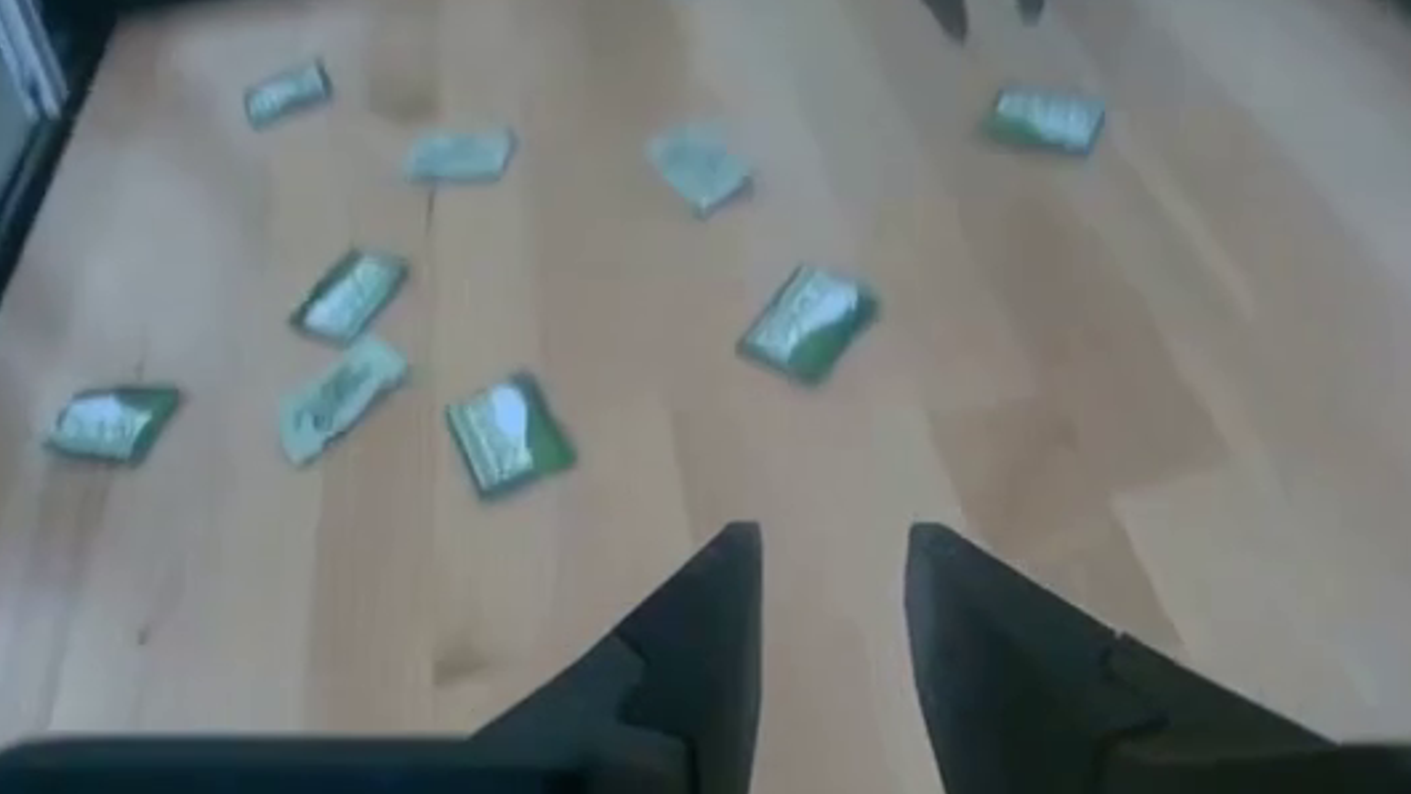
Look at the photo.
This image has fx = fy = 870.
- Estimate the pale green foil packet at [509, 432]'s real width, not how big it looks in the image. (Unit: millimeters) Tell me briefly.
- Width-wise, the pale green foil packet at [509, 432] comes in at 38 mm.
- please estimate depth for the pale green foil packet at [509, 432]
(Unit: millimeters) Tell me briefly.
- The z-distance from the camera to the pale green foil packet at [509, 432] is 342 mm.
